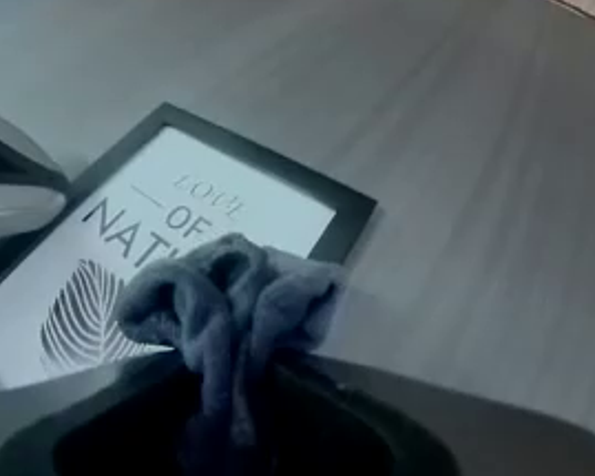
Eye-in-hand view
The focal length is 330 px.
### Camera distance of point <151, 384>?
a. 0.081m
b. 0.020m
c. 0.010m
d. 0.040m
a. 0.081m

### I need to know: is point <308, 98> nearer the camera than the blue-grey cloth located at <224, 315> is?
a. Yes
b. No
b. No

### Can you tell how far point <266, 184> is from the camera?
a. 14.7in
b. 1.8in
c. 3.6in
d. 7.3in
d. 7.3in

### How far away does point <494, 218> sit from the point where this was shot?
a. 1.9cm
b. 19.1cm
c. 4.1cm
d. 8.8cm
b. 19.1cm

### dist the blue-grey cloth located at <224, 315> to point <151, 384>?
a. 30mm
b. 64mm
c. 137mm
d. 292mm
a. 30mm

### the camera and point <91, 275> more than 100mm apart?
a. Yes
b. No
a. Yes

